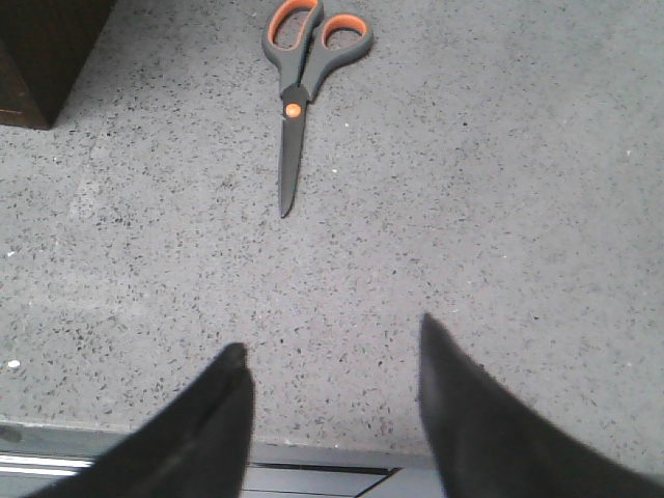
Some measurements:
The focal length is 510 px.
### which is nearer, point (209,25) or point (334,206)
point (334,206)

### Point (204,452): more than 7 centimeters from the lens or not?
yep

### I want to know how far point (204,452) is from point (163,115).
around 28.1 centimeters

### Is point (351,183) farther from the camera than point (126,297)?
yep

